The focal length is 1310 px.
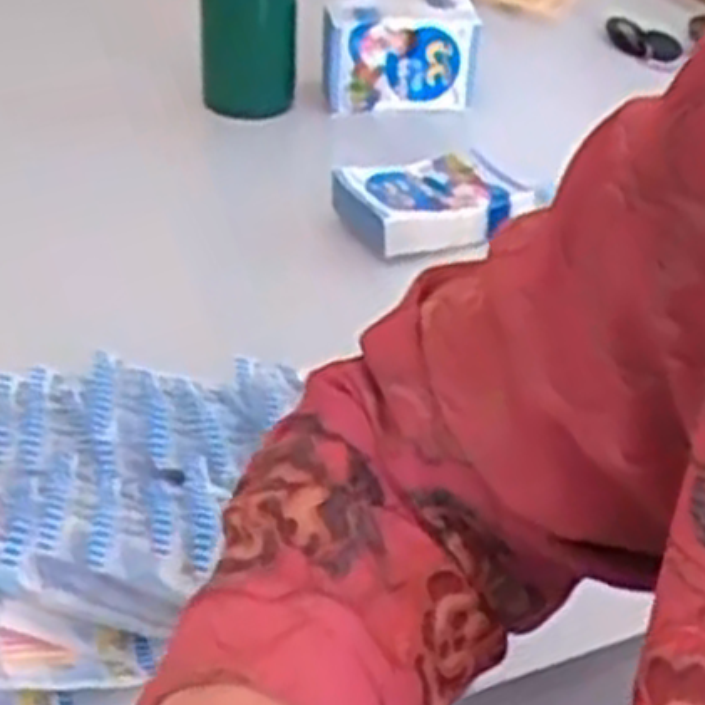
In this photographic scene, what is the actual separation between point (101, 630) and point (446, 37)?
0.62 metres

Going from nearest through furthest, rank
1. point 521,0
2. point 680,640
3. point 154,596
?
point 680,640, point 154,596, point 521,0

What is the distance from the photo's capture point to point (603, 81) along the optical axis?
1.21m

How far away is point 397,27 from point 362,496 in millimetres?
701

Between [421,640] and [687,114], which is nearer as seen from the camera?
[687,114]

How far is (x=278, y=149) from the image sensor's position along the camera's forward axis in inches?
41.78

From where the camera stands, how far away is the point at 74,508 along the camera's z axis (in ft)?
1.71

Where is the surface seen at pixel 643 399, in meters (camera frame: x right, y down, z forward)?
(0.068, 0.011, 0.304)

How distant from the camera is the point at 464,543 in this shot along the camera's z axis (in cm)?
37.3

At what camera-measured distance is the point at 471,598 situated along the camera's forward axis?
1.236 ft

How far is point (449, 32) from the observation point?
0.99m

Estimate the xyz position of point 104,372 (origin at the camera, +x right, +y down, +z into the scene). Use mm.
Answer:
(-114, 9, 602)

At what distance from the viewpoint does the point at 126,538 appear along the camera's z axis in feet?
1.68

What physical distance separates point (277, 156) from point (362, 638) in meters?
0.77

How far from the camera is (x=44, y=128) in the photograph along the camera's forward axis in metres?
1.18

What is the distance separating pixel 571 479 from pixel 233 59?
2.486 feet

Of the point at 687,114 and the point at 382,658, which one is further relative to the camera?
the point at 382,658

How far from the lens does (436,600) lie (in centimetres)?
37.0

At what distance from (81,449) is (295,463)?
0.712 ft

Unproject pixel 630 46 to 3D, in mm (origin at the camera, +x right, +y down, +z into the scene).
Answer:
(241, -266, 1139)

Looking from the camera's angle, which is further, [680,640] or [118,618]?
[118,618]

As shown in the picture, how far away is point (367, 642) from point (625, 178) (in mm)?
132

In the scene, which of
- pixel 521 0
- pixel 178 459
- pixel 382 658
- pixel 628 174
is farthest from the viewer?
pixel 521 0
